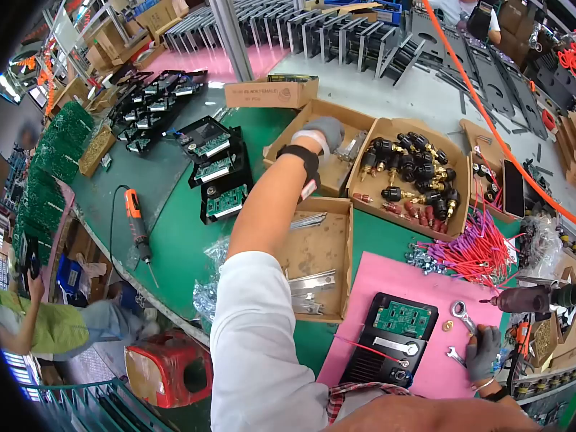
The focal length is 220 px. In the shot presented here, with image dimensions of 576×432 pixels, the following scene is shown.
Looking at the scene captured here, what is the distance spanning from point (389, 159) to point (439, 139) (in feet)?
0.53

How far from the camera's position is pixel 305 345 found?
373 mm

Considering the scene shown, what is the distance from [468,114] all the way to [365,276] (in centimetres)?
64.0

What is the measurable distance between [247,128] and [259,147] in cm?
8.2

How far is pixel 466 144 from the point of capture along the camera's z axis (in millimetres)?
450

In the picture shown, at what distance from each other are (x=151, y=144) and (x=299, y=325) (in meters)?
0.69

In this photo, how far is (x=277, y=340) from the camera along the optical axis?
0.18m

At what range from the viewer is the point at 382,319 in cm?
33.2

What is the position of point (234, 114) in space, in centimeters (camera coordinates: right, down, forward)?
(-16.2, -29.7, 59.2)

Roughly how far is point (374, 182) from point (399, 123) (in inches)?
6.89

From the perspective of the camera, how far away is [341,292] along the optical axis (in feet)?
1.28

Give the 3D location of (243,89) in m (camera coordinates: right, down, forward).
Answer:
(-0.103, -0.272, 0.415)

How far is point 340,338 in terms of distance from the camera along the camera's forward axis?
34.6 cm

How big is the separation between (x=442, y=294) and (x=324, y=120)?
0.41 meters

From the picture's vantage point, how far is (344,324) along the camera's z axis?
0.36 meters

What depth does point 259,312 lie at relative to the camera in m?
0.20

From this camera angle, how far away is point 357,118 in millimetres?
448

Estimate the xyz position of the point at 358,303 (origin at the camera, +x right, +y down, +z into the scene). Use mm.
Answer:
(127, 164, 373)
